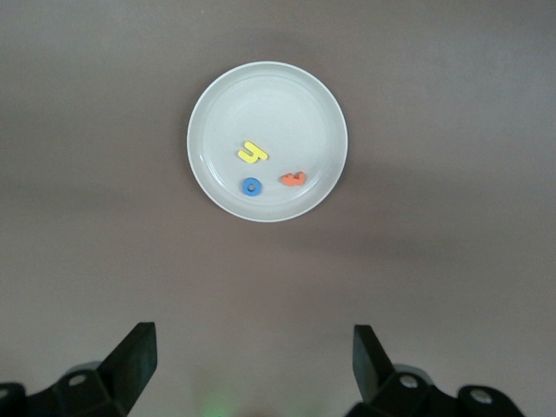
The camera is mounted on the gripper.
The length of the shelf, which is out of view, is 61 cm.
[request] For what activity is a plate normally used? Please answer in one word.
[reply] Eating
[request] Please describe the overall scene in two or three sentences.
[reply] A round, pale dish rests on a plain greyish-brown surface, holding three small pieces coloured yellow, blue and orange. Two black gripper fingers extend into view from the lower left and lower right corners.
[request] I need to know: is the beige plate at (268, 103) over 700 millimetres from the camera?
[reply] Nope
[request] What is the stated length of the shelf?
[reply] 61 cm
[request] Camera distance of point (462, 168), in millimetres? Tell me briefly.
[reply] Point (462, 168) sits about 464 millimetres away.
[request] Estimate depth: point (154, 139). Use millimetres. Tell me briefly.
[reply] I'd say 429 millimetres.
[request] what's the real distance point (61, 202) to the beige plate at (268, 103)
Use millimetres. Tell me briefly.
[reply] Looks like 310 millimetres.
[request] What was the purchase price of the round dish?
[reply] The photo cannot show that.
